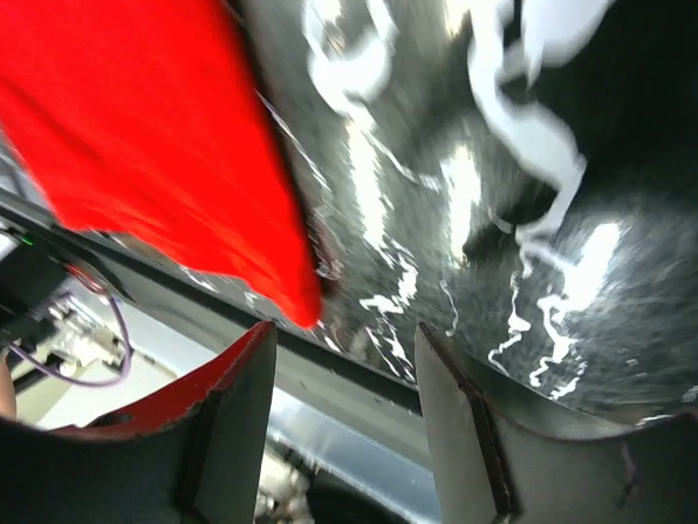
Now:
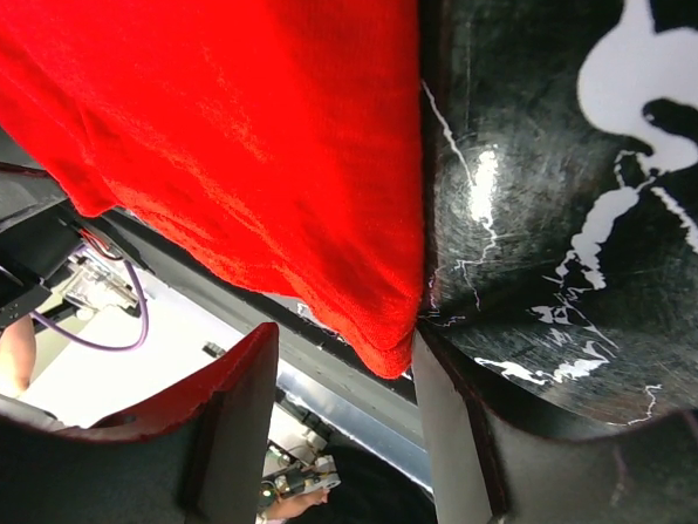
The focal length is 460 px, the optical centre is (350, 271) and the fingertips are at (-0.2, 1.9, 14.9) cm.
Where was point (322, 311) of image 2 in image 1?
[254, 280]
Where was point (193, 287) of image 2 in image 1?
[170, 309]
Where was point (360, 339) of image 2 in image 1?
[278, 293]
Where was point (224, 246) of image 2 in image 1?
[179, 236]
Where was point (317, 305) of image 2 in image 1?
[251, 276]
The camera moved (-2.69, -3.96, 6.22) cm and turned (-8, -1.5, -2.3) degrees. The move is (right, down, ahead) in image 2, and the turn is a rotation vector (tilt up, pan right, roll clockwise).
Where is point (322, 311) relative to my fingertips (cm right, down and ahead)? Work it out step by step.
In image 1: (254, 280)
Lens distortion: small
Without the rotation = (254, 280) rotated by (8, 1.5, 2.3) degrees = (267, 212)
Parallax in y = 212 - 311 = -99 px
Pixels from centre = 212 - 271 = -59 px
Depth = (focal length · move down - pixels from centre · move ahead) / parallax = (460 · (-3.96) - (-59) · 6.22) / (-99) = (-1821.6 - (-366.98)) / (-99) = -1454.62 / (-99) = 14.7 cm
Right of the camera = (x - centre x) · depth / focal length = (322 - 350) · 14.7 / 460 = -0.9 cm
Down from the camera = (y - centre y) · depth / focal length = (311 - 271) · 14.7 / 460 = 1.3 cm
Offset = (right, down, depth) - fingertips = (-0.9, 1.3, 14.7) - (-0.2, 1.9, 14.9) = (-0.7, -0.6, -0.2) cm
Is that point where the fingertips would close? yes
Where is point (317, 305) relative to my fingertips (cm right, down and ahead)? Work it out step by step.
In image 1: (251, 276)
Lens distortion: small
Without the rotation = (251, 276) rotated by (8, 1.5, 2.3) degrees = (264, 208)
Parallax in y = 208 - 305 = -97 px
Pixels from centre = 208 - 271 = -63 px
Depth = (focal length · move down - pixels from centre · move ahead) / parallax = (460 · (-3.96) - (-63) · 6.22) / (-97) = (-1821.6 - (-391.86)) / (-97) = -1429.74 / (-97) = 14.7 cm
Right of the camera = (x - centre x) · depth / focal length = (317 - 350) · 14.7 / 460 = -1.1 cm
Down from the camera = (y - centre y) · depth / focal length = (305 - 271) · 14.7 / 460 = 1.1 cm
Offset = (right, down, depth) - fingertips = (-1.1, 1.1, 14.7) - (-0.2, 1.9, 14.9) = (-0.9, -0.8, -0.2) cm
Is that point where the fingertips would close? maybe
